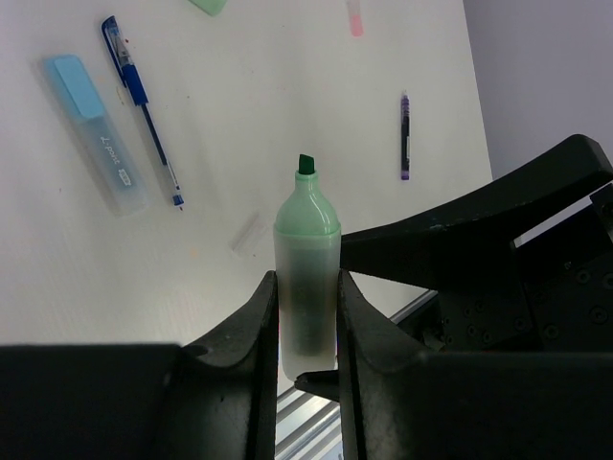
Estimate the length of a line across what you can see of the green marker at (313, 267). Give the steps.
True size ~ 2.3 cm
Opposite edges: (276, 267), (338, 267)
Size in pixels = 338 - 276 = 62 px
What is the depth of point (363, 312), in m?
0.10
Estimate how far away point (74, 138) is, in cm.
26.9
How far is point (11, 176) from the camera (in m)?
0.25
